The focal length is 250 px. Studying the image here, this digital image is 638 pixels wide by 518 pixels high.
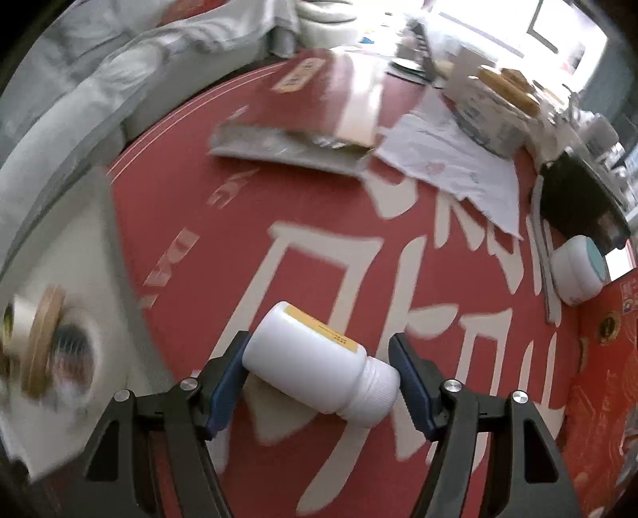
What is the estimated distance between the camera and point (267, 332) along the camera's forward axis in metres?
0.090

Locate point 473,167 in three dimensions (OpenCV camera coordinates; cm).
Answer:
(16.5, -11.5, 21.3)

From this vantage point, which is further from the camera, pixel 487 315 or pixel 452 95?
pixel 452 95

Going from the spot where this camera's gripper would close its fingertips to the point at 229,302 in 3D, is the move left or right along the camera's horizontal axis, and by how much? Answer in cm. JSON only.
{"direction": "left", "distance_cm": 5.6}

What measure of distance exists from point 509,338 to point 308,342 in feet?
0.516

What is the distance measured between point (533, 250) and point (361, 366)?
0.738 ft

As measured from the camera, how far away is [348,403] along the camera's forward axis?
3.30 inches

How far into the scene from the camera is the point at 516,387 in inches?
4.95

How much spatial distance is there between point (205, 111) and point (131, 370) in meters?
0.283

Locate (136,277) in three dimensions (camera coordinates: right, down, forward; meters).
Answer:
(-0.131, 0.003, 0.139)

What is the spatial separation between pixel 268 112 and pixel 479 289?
0.760 feet

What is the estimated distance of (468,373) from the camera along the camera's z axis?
130 millimetres

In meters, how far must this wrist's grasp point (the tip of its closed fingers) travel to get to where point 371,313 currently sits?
0.034

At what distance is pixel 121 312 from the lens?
0.123 metres

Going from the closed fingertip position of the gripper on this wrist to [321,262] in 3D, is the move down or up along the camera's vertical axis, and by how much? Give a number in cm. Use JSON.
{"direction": "up", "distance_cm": 4.3}

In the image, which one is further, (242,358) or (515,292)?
(515,292)

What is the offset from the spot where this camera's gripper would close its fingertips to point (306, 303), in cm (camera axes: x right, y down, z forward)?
(-1.0, -1.8, 1.4)

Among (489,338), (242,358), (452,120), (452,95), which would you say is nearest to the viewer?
(242,358)

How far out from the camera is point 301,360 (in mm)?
88

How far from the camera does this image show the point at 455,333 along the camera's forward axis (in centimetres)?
14.1

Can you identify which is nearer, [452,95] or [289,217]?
[289,217]

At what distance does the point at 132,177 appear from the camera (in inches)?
7.02

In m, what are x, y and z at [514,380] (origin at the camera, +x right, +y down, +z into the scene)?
(0.143, 0.080, 0.128)

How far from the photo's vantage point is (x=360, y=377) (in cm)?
8.7

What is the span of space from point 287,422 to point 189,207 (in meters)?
0.164

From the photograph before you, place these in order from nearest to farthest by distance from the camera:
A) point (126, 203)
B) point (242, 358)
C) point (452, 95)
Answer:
1. point (242, 358)
2. point (126, 203)
3. point (452, 95)

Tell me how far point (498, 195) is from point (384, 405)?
0.787 ft
